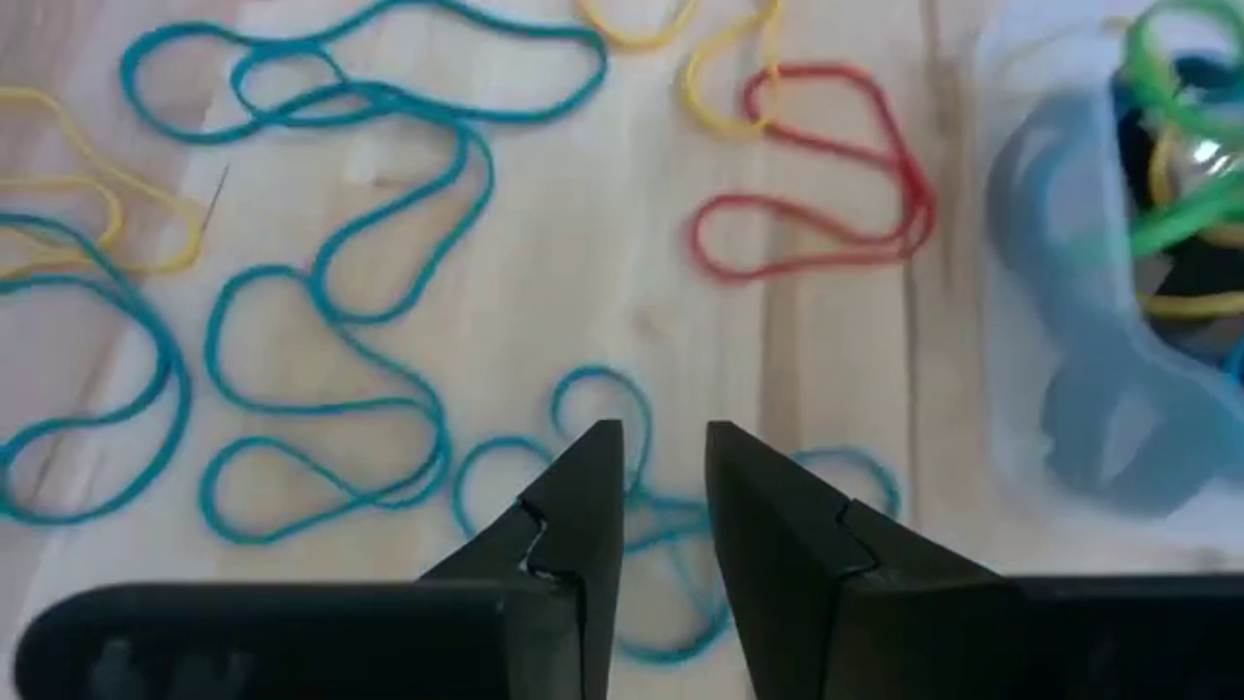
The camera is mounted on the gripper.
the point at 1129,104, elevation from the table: 1.3 in
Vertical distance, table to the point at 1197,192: 1.3 in
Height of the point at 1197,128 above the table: 1.4 in
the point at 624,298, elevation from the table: 0.0 in
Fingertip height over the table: 2.5 in
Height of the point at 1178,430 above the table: 1.2 in
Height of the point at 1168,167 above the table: 1.2 in
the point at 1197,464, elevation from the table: 1.0 in
